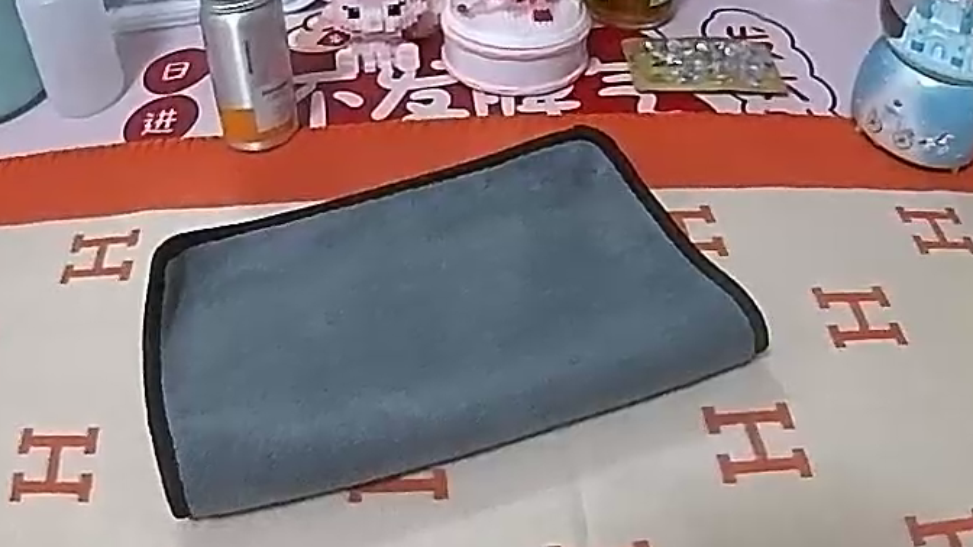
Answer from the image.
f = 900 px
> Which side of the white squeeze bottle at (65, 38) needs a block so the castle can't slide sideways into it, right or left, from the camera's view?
Right.
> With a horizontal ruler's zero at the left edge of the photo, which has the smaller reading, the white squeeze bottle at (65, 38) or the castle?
The white squeeze bottle.
